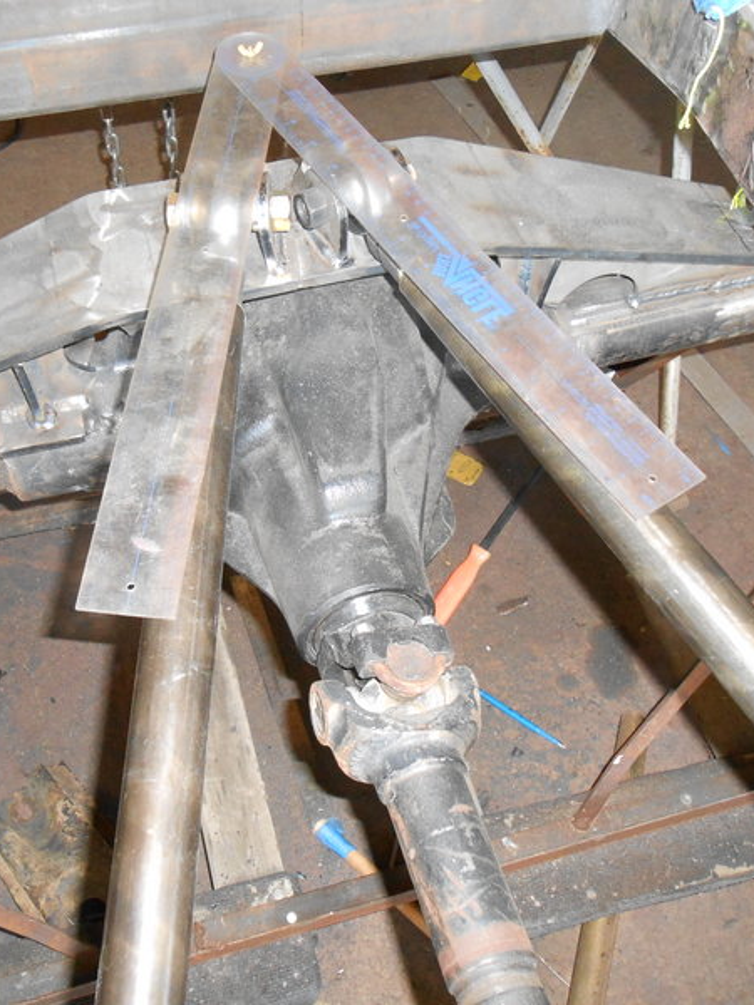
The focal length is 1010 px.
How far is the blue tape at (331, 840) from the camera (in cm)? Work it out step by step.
Endpoints: (319, 820), (348, 856)
Actual size ≈ 5.4 cm
Size in the image = √((348 - 319)² + (856 - 820)²) = 46 px
Depth = focal length · actual size / size in the image = 1010 · 5.4 / 46 = 118.6 cm
